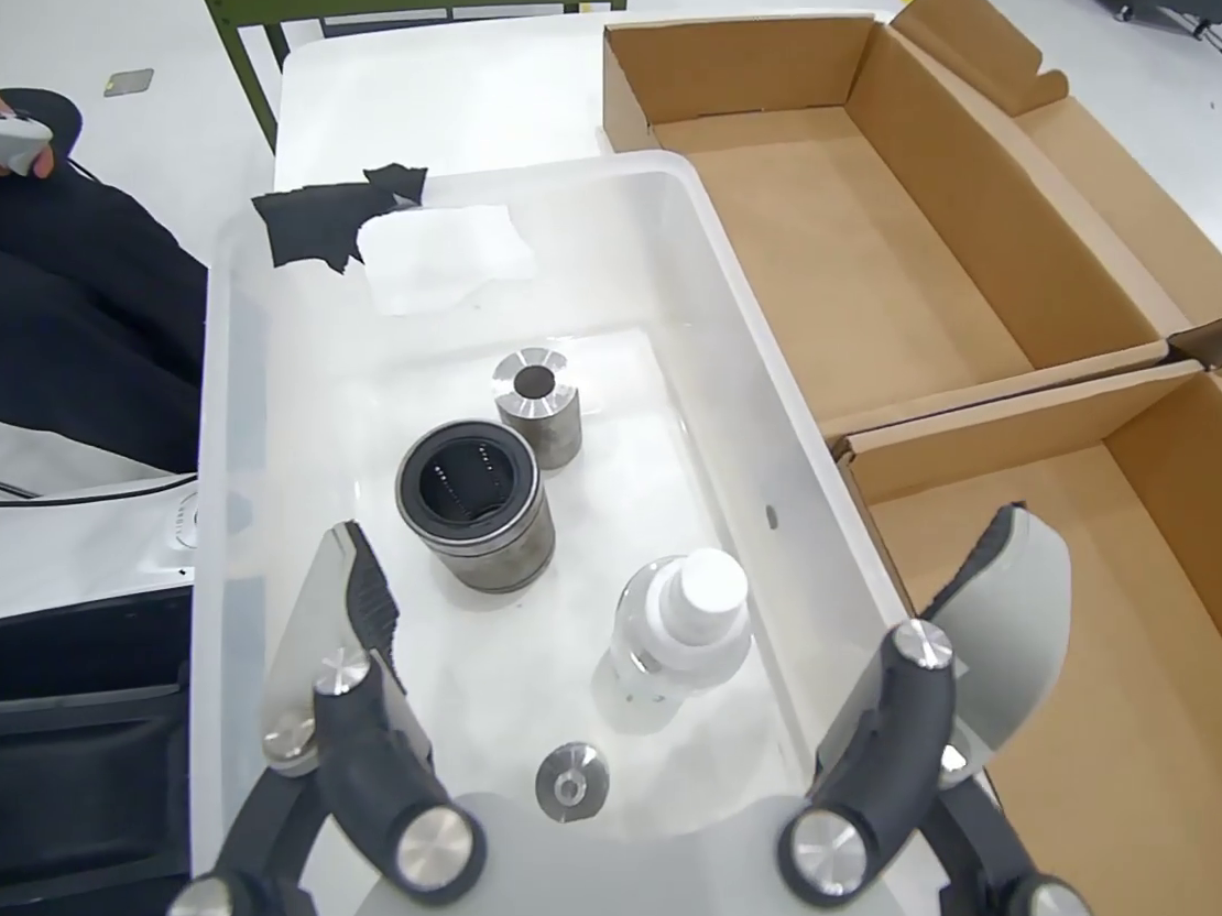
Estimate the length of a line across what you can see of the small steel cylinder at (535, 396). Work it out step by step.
True size ~ 5.9 cm
Opposite edges: (518, 352), (563, 465)
Size in pixels = sqrt((563 - 518)**2 + (465 - 352)**2) = 122 px
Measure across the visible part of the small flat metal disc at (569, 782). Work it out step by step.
True size ~ 2.5 cm
Opposite edges: (535, 782), (609, 782)
Size in pixels = 609 - 535 = 74 px
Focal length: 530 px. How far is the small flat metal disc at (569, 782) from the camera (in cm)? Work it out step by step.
Depth = focal length * true size / size in pixels = 530 * 2.5 / 74 = 17.9 cm
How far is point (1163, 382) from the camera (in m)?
0.239
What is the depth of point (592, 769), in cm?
17.9
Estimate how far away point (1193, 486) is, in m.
0.255
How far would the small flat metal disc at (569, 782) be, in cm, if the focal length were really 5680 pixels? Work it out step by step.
Depth = focal length * true size / size in pixels = 5680 * 2.5 / 74 = 191.9 cm
